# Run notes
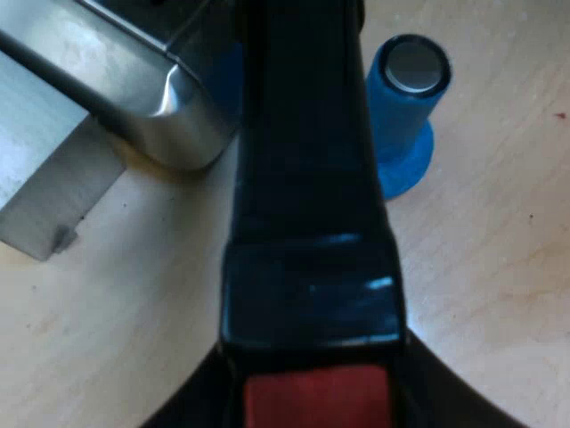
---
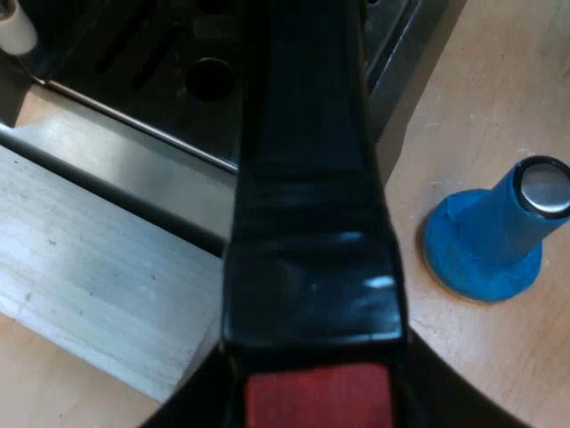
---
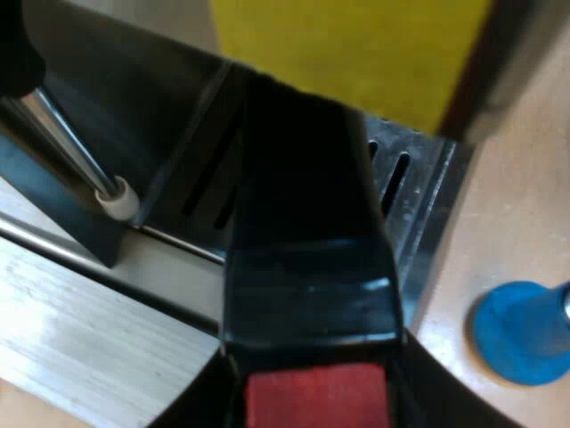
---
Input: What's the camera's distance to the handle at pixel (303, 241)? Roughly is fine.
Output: 8 cm.
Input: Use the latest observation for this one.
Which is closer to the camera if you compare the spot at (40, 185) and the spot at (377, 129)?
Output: The spot at (40, 185).
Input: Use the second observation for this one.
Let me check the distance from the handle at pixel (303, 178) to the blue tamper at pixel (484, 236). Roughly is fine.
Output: 15 cm.
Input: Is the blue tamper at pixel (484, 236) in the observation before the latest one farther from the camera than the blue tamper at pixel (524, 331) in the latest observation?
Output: No.
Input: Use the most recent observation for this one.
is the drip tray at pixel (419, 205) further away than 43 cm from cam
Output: No.
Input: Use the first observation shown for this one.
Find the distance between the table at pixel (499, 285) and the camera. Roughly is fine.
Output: 23 cm.
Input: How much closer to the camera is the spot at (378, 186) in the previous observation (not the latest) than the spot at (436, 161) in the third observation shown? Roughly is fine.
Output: 16 cm.
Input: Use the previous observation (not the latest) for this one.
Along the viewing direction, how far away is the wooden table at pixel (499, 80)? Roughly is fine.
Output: 28 cm.
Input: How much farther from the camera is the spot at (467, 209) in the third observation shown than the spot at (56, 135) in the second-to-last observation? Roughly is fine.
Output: 10 cm.
